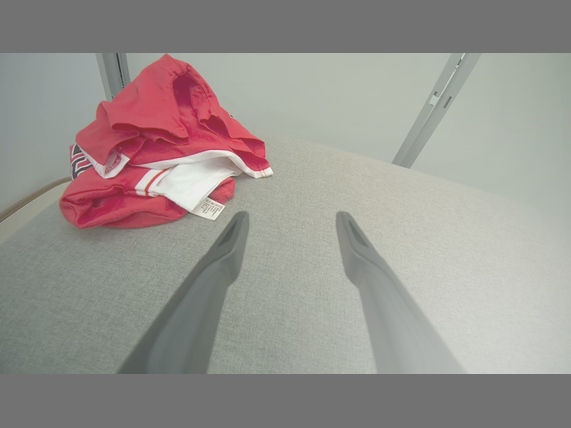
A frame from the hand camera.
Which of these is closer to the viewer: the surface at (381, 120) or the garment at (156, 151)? Of the surface at (381, 120) and the garment at (156, 151), the camera is closer to the garment at (156, 151).
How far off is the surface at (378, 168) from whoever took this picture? As far as I can tell, the surface at (378, 168) is 43.4 centimetres from the camera.
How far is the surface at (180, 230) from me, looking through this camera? The camera sees the surface at (180, 230) at a depth of 22.6 centimetres.
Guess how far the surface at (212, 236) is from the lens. In camera coordinates, the surface at (212, 236) has a depth of 22.7 centimetres.
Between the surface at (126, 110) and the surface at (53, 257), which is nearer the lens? Between the surface at (126, 110) and the surface at (53, 257), the nearer to the camera turns out to be the surface at (53, 257).
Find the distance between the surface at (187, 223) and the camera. The range from the camera to the surface at (187, 223) is 23.4 centimetres.
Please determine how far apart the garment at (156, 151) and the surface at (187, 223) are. In the real scene, the garment at (156, 151) and the surface at (187, 223) are separated by 8.7 centimetres, point to point.
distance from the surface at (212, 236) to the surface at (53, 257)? The estimated distance from the surface at (53, 257) to the surface at (212, 236) is 14.0 centimetres.
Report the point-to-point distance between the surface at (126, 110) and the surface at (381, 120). Measured point to point, the surface at (126, 110) and the surface at (381, 120) are 70.0 centimetres apart.
